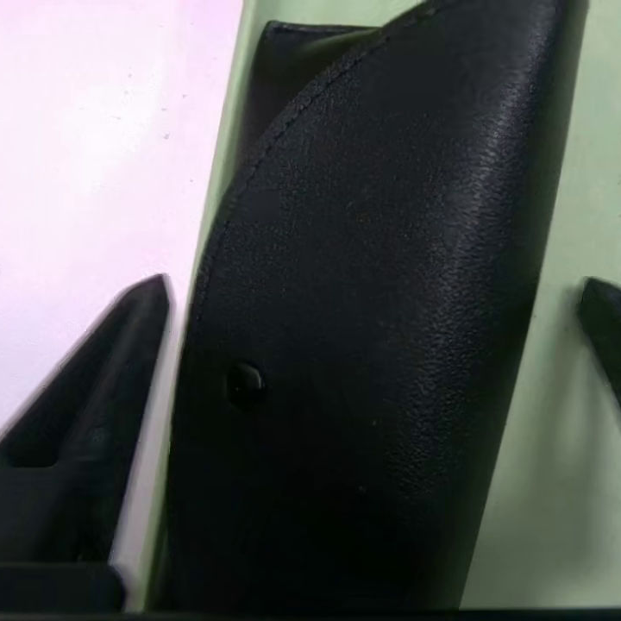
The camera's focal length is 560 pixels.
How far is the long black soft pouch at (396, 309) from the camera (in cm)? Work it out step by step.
Physical span ~ 6.8 cm
Endpoints: (199, 268), (524, 336)
Apparent span = sqrt((524 - 199)**2 + (336 - 268)**2) = 332 px
Depth = focal length * physical span / apparent span = 560 * 6.8 / 332 = 11.5 cm
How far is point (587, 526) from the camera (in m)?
0.13
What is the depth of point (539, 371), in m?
0.13
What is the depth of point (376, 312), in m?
0.10
